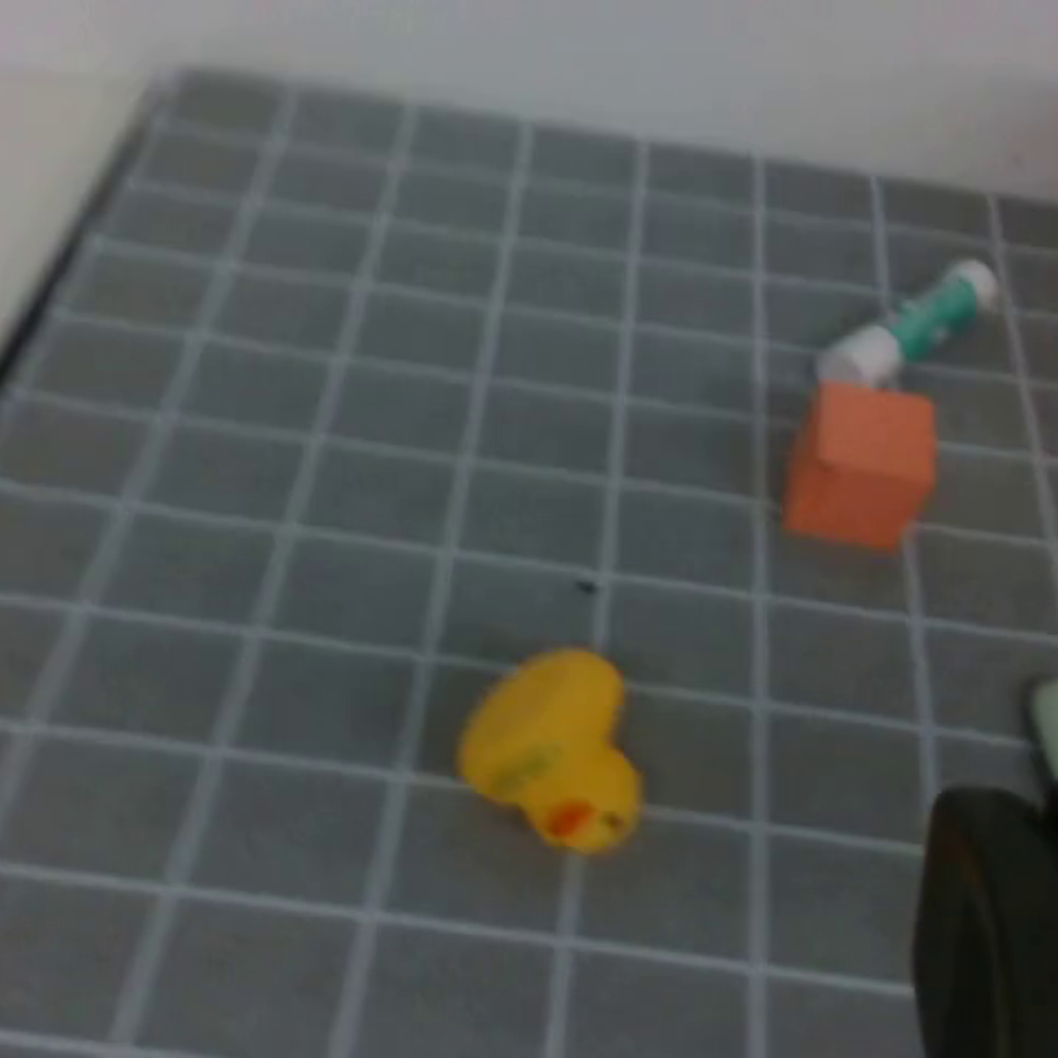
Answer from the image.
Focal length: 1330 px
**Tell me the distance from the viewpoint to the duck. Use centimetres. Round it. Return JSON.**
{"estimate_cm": 32}

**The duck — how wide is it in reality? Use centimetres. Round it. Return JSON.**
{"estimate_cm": 5}

